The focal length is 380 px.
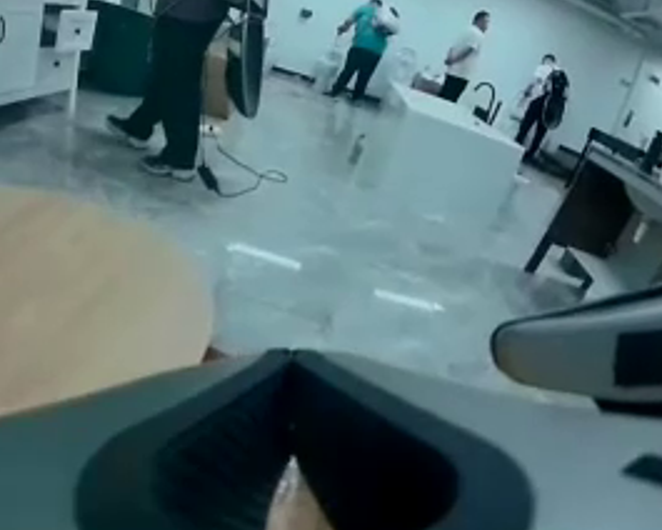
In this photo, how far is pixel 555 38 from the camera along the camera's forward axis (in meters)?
4.11

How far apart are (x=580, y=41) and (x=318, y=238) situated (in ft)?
16.74

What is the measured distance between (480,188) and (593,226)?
2.197 feet

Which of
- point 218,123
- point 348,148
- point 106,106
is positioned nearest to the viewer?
point 106,106

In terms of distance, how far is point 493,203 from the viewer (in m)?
2.25

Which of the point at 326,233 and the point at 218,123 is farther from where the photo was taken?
the point at 218,123

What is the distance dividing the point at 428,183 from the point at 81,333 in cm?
208.0

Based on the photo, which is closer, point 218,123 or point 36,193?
point 36,193

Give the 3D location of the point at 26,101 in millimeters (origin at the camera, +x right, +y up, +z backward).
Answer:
(-1880, 915, -1730)

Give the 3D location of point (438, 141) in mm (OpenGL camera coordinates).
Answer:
(626, 684, -2044)

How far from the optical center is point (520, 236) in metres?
2.44

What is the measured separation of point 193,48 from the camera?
1309mm

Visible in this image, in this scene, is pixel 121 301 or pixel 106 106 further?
pixel 106 106

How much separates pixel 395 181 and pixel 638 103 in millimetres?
5059

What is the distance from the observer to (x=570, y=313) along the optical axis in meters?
0.15

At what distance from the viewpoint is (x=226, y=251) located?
53.00 inches

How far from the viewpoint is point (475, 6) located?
3947 mm

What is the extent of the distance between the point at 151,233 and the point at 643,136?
6.72m

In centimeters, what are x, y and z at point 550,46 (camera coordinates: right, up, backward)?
(306.2, 275.5, -416.8)

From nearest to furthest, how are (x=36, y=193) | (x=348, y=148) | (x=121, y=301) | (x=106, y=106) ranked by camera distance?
1. (x=121, y=301)
2. (x=36, y=193)
3. (x=106, y=106)
4. (x=348, y=148)

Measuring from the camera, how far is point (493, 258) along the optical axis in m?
2.03

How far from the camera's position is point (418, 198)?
224.7 cm

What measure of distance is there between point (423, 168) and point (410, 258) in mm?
676
